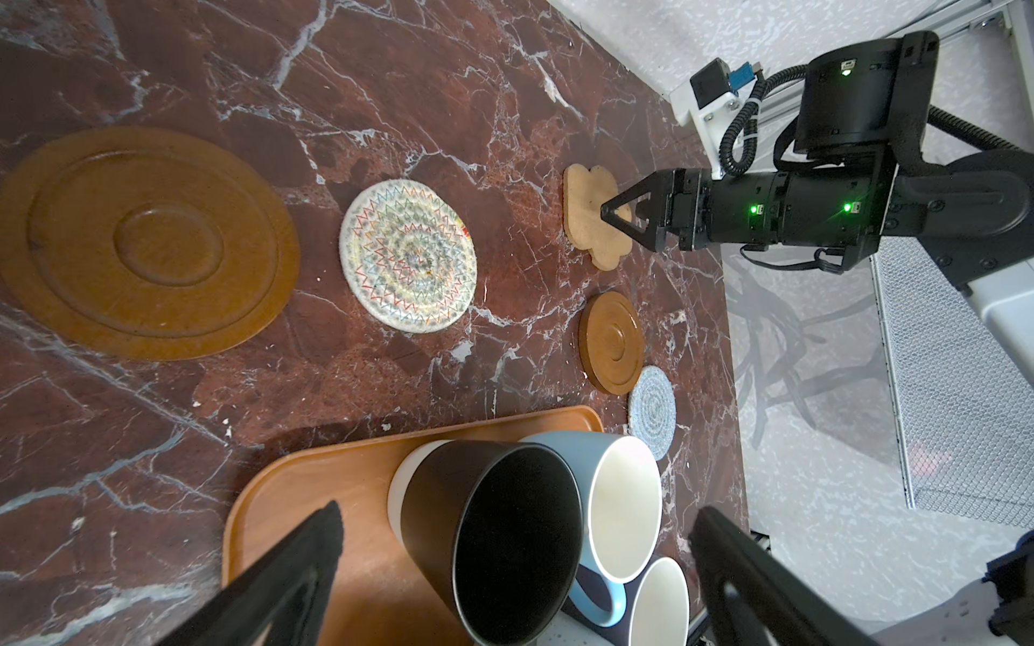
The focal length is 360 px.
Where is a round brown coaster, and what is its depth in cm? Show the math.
Location: (148, 240)
Opposite edges: (149, 128), (149, 359)
Apparent size = 359 - 128 = 231 px
Actual size ~ 10.7 cm
Distance from the camera = focal length * actual size / apparent size = 360 * 10.7 / 231 = 16.7 cm
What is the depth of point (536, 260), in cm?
35.7
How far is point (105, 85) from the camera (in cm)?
17.9
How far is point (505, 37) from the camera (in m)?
0.361
